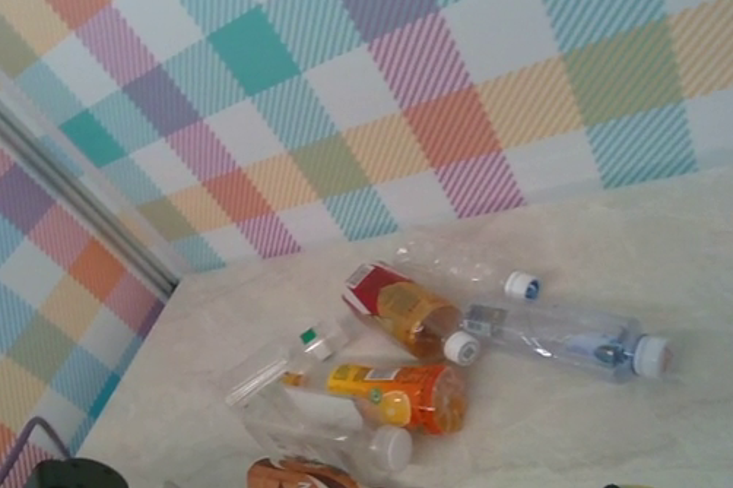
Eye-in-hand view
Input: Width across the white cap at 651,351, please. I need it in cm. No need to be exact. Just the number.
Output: 3
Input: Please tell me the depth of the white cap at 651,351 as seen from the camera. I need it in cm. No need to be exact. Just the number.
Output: 44
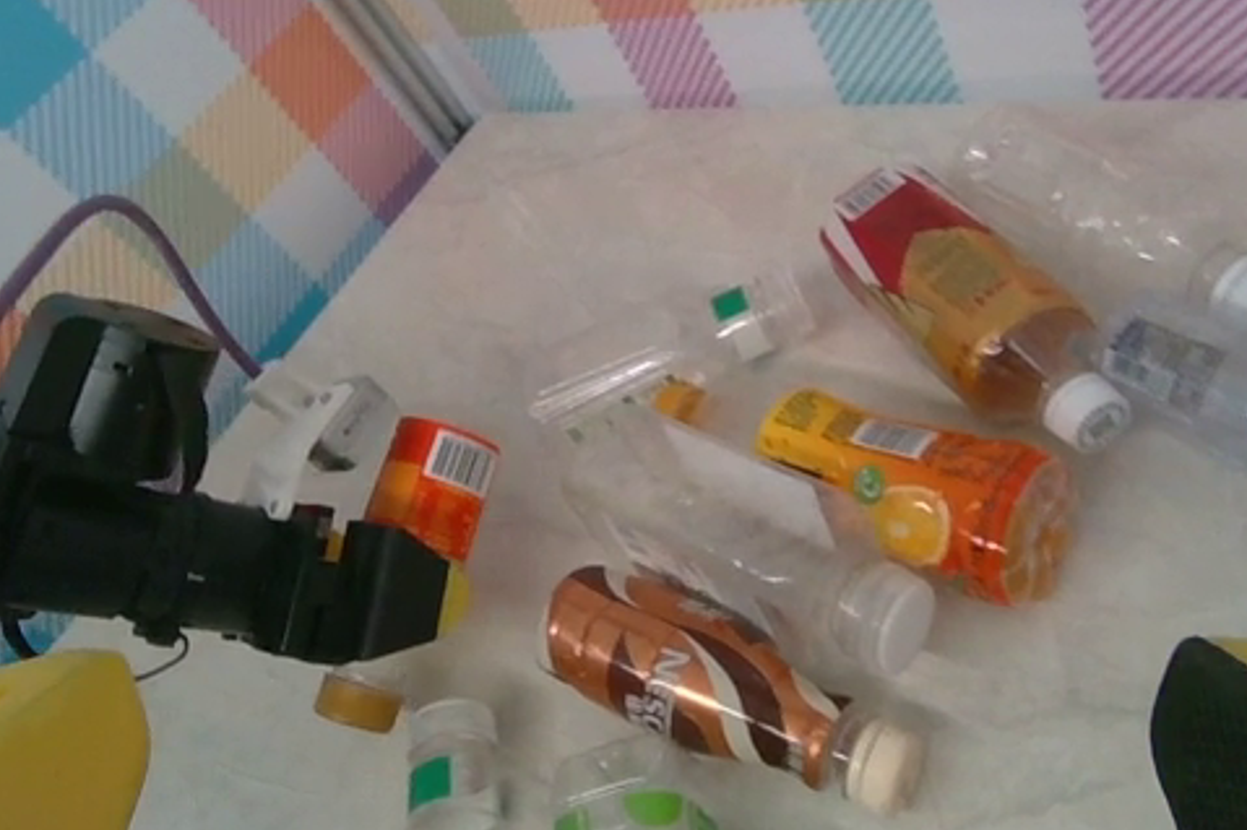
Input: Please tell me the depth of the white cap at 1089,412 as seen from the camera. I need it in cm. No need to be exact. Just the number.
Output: 41
